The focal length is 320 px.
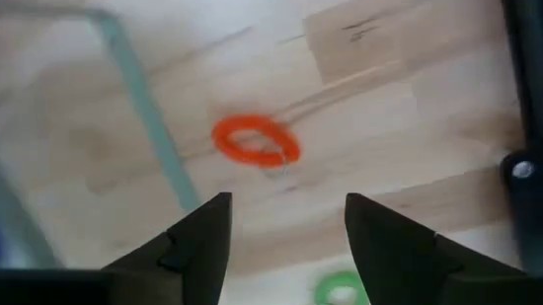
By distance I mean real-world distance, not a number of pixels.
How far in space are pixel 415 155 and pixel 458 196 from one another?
43mm

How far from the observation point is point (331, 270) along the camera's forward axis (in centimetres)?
26.0

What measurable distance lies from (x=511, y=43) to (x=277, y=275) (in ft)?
0.749

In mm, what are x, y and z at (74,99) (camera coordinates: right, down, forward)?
(-156, -42, 246)

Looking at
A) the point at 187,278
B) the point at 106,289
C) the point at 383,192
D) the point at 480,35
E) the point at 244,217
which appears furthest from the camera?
the point at 244,217

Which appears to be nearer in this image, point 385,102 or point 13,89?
point 385,102

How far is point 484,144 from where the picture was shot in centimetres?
21.2

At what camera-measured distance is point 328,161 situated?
0.761 ft

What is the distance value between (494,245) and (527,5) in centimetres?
15.7

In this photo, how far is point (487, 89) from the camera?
0.201 meters

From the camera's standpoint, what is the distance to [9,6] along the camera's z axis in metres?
0.231

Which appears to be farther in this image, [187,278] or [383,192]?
[383,192]

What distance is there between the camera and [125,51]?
22.8 cm

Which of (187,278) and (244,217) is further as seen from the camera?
(244,217)

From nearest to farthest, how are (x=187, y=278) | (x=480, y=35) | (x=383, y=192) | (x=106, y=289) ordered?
1. (x=106, y=289)
2. (x=187, y=278)
3. (x=480, y=35)
4. (x=383, y=192)

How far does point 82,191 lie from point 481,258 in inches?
11.56

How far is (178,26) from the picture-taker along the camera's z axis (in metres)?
0.218

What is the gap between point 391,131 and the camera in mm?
219

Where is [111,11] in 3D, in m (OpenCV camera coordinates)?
(-0.114, -0.100, 0.221)

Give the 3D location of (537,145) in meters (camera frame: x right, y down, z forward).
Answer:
(0.156, -0.004, 0.193)

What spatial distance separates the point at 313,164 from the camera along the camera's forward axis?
0.234 metres

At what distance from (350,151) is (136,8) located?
0.589ft

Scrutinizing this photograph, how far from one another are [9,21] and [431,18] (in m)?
0.299
